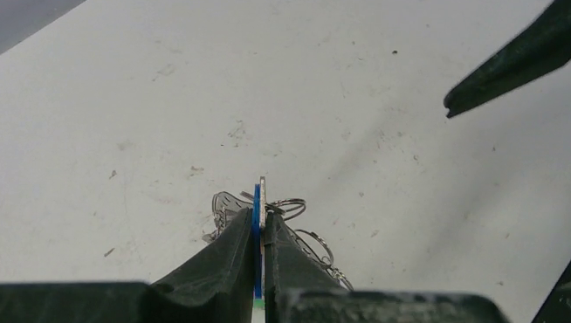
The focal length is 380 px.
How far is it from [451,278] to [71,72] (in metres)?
0.532

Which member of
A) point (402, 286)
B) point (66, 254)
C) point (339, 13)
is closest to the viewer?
point (402, 286)

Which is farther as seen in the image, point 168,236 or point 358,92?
point 358,92

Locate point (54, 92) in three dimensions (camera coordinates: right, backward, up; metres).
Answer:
(-0.308, -0.494, 0.092)

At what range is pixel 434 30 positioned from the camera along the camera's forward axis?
0.521m

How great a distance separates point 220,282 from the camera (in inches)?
3.03

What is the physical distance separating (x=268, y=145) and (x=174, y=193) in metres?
0.120

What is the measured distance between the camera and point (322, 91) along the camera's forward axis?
479 mm

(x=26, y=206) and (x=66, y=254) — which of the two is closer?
(x=66, y=254)

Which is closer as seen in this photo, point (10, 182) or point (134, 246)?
point (134, 246)

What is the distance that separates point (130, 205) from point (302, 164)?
197mm

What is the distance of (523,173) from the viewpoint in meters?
0.418

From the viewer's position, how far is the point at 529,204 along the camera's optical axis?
400 millimetres

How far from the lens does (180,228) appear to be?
398 mm

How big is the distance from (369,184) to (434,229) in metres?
0.080

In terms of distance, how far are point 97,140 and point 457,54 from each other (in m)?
0.469

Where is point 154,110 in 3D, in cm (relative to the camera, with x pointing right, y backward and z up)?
(-16.6, -47.3, 6.4)

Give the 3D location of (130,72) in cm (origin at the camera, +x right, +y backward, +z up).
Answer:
(-20.9, -50.5, 12.0)

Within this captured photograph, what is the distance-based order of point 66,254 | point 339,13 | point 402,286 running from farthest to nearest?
point 339,13 → point 66,254 → point 402,286

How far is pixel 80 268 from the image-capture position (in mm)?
380

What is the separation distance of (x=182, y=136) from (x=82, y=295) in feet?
1.431

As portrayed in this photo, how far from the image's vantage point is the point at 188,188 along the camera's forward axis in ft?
1.377

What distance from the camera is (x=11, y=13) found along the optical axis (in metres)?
0.552
